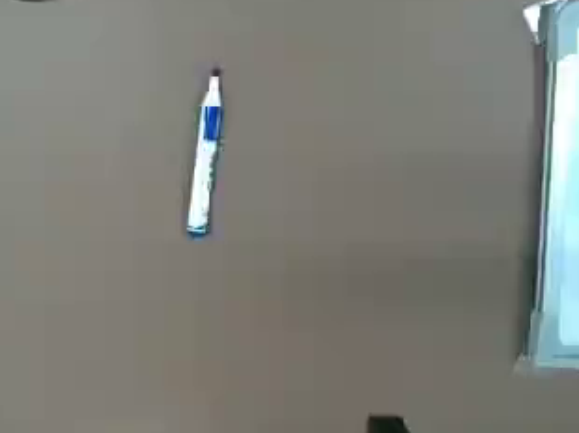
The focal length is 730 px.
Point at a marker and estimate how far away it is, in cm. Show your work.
Position in the image: (213, 101)
Edges: (196, 236), (216, 69)
Apparent size = √((216 - 196)² + (236 - 69)²) = 168 px
Physical size ≈ 13.7 cm
Distance from the camera = focal length · physical size / apparent size = 730 · 13.7 / 168 = 59.5 cm
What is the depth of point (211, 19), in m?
0.583
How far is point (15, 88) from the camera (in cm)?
59.6
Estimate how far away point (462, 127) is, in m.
0.586
